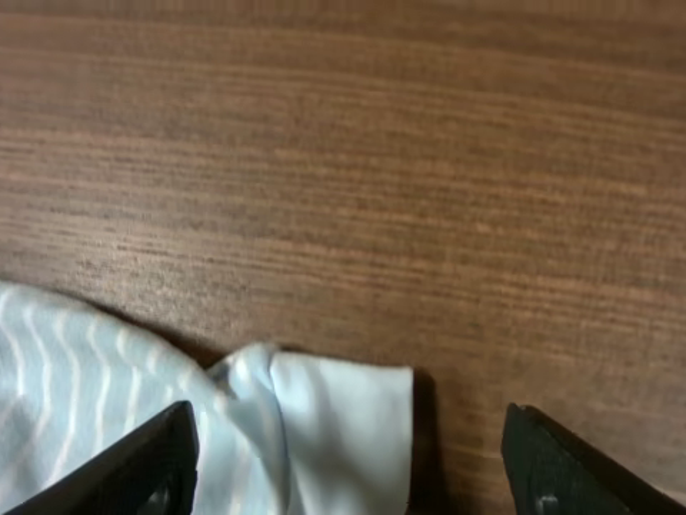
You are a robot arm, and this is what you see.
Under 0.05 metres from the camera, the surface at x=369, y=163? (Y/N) N
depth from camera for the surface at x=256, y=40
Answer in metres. ~0.15 metres
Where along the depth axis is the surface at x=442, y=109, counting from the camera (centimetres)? ~13 centimetres
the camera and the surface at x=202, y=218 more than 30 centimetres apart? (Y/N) N
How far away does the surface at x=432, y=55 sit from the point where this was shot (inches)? ~5 inches
